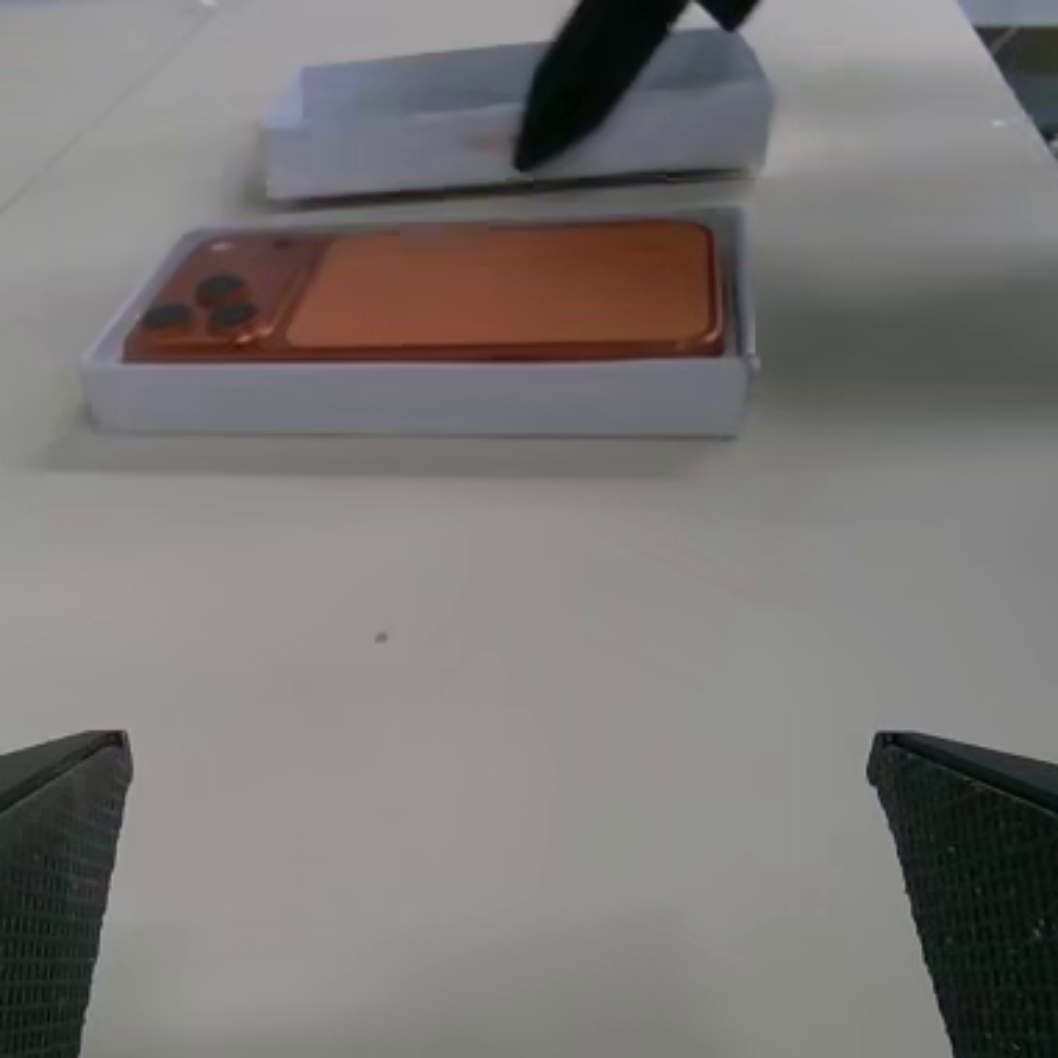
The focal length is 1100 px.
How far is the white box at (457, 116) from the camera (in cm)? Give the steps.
Actual size: about 17.6 cm
Endpoints: (264, 128), (771, 97)
Size in the image = sqrt((771 - 264)^2 + (128 - 97)^2) = 508 px
Depth = focal length * actual size / size in the image = 1100 * 17.6 / 508 = 38.1 cm
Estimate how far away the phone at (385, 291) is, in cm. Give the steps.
Actual size: about 15.7 cm
Endpoints: (156, 293), (720, 289)
Size in the image = sqrt((720 - 156)^2 + (293 - 289)^2) = 564 px
Depth = focal length * actual size / size in the image = 1100 * 15.7 / 564 = 30.6 cm
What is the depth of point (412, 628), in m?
0.229
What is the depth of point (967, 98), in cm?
41.4
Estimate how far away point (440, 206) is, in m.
0.390
